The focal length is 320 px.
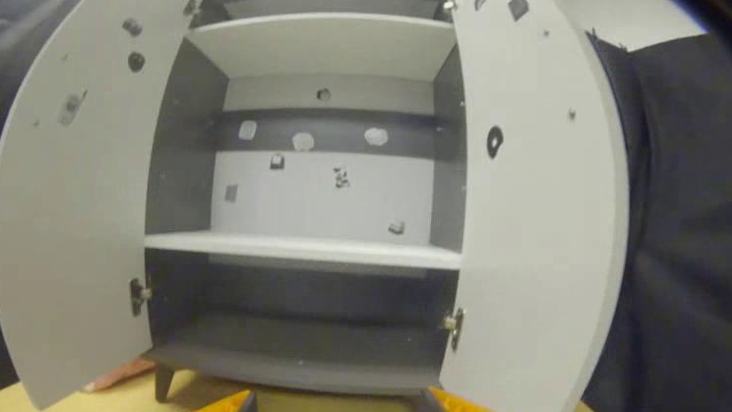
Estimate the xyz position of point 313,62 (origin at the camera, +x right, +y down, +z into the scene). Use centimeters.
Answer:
(-10.7, -37.6, 64.3)

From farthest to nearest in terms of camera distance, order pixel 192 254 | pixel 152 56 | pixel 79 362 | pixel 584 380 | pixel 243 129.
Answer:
pixel 243 129 > pixel 192 254 > pixel 152 56 > pixel 79 362 > pixel 584 380

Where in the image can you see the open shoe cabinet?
[304, 247]

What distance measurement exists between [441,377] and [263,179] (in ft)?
1.882

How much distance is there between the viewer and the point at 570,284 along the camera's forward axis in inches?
7.15

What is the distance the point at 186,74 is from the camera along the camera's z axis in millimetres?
493

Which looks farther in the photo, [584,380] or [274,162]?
[274,162]

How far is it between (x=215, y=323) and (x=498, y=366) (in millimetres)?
499

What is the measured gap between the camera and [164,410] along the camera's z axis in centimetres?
33.0

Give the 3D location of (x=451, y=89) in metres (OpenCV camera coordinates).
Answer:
(0.165, -0.259, 0.558)

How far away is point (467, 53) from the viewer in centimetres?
41.0

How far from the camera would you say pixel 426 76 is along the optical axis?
2.258 feet

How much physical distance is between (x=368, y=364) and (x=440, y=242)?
0.295 metres

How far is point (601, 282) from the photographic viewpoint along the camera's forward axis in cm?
15.2

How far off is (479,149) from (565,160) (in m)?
0.175

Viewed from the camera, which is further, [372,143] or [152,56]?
[372,143]

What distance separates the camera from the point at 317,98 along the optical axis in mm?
703

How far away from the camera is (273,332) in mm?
501
